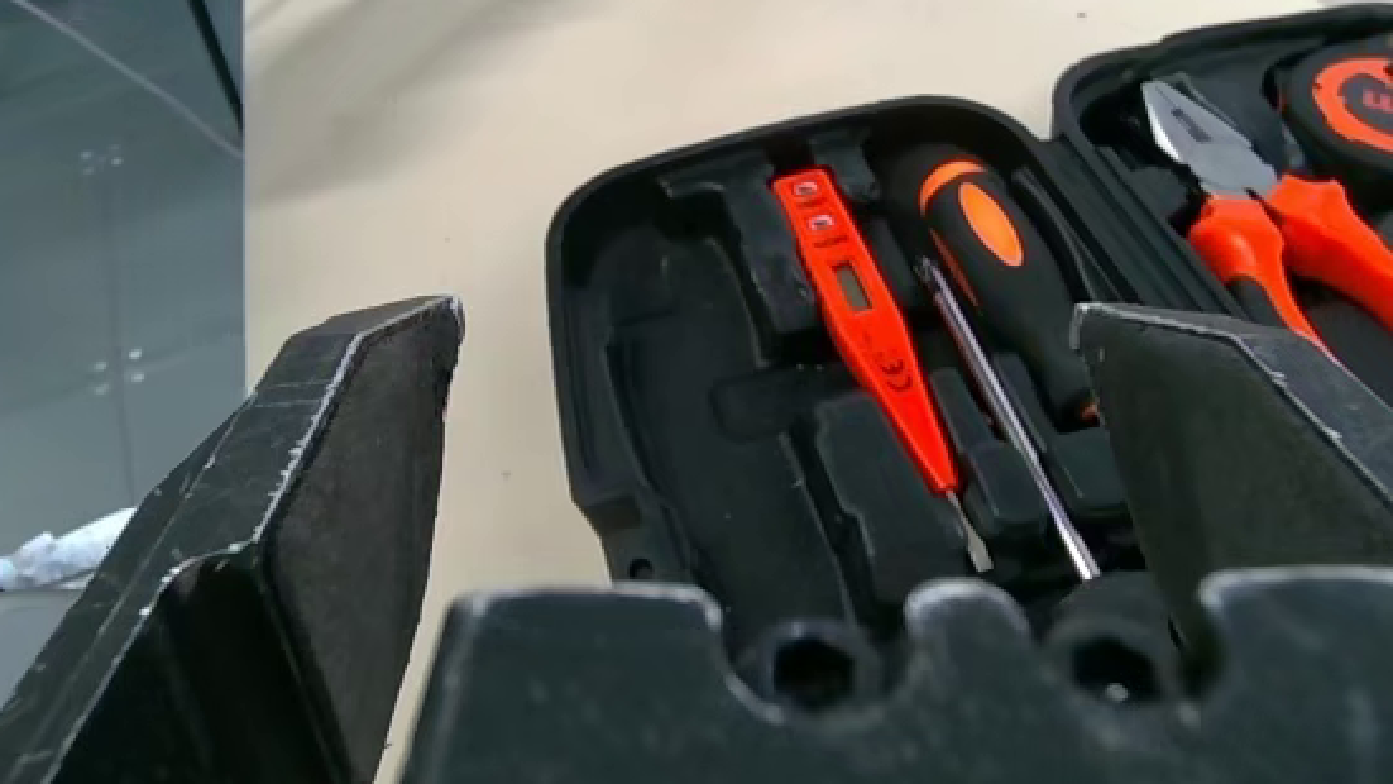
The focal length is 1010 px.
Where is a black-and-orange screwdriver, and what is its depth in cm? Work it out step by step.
Location: (999, 256)
Endpoints: (971, 305), (1051, 247)
Span in pixels = √((1051 − 971)² + (305 − 247)²) = 99 px
True span ≈ 2.6 cm
Depth = focal length × true span ÷ span in pixels = 1010 × 2.6 ÷ 99 = 26.5 cm
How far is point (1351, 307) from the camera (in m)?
0.24
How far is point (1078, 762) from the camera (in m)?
0.04
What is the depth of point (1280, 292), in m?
0.24
